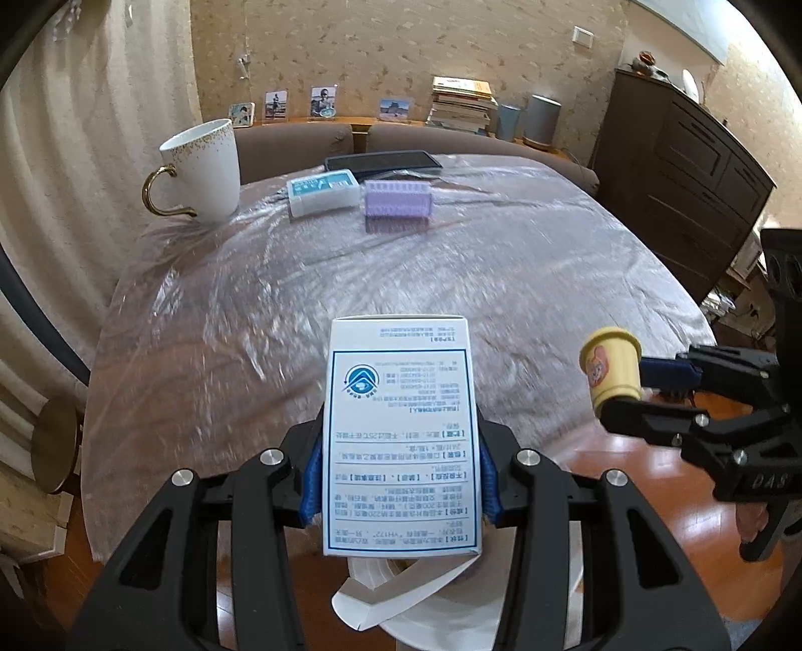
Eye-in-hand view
The real-world length of the purple hair roller at (399, 201) comes to approximately seven centimetres.
The 3D distance between the blue-labelled plastic case at (324, 193) and the dark tray at (381, 161) comes to twelve centimetres.
In camera coordinates, the dark tray at (381, 161) has a depth of thirty-seven centimetres.
